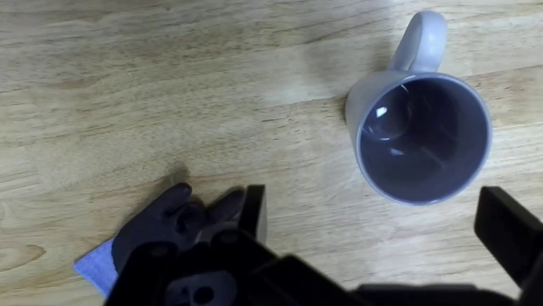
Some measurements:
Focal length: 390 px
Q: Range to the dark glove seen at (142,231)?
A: About 15.4 inches
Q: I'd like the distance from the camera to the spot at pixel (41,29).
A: About 14.2 inches
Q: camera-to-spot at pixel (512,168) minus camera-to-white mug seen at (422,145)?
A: About 1.9 inches
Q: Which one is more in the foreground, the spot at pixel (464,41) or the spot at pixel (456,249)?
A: The spot at pixel (464,41)
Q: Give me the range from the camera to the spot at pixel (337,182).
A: About 15.0 inches
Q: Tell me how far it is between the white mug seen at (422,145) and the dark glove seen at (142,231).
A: About 10.7 inches
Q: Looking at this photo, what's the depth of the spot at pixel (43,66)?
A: About 14.6 inches
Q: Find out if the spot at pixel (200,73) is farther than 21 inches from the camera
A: Nope
